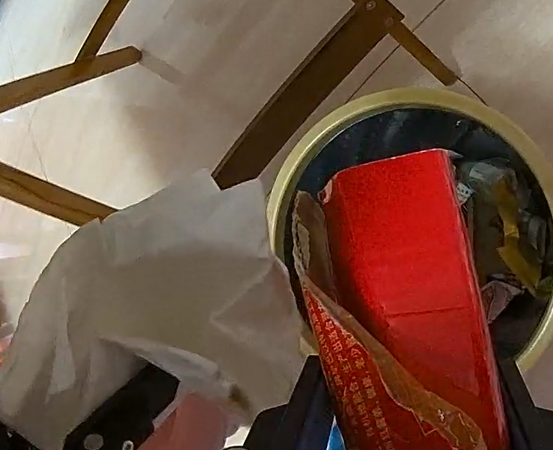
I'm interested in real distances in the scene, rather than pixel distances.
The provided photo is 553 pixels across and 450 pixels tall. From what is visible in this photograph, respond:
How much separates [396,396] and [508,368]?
0.029 metres

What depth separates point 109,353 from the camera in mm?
149

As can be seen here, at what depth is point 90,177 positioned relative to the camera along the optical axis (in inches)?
40.48

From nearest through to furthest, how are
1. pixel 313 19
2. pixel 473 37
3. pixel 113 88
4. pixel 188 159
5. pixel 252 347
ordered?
pixel 252 347, pixel 473 37, pixel 313 19, pixel 188 159, pixel 113 88

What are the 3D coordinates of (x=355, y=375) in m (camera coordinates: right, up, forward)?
(0.016, -0.031, 0.091)

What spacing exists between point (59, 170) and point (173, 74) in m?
0.458

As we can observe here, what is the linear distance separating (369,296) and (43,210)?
538mm

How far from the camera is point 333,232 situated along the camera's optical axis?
0.349 feet

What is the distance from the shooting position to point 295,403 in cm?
9.0

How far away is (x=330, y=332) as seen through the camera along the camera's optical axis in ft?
0.317

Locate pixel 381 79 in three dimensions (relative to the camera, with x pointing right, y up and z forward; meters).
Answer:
(0.136, 0.203, 0.604)

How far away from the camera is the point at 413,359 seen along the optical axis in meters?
0.090

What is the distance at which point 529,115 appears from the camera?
0.507 metres

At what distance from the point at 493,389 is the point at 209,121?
2.565 ft

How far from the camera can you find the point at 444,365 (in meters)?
0.087

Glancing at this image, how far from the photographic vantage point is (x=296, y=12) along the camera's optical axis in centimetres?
71.2

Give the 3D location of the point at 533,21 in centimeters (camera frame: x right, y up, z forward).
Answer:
(31.9, 28.2, 49.7)

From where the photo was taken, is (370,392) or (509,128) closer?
(370,392)

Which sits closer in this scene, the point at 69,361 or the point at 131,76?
the point at 69,361

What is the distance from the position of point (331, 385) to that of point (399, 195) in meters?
0.045

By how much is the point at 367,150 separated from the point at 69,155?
0.910 m

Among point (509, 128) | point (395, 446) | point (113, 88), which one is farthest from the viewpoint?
point (113, 88)

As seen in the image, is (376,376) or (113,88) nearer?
(376,376)
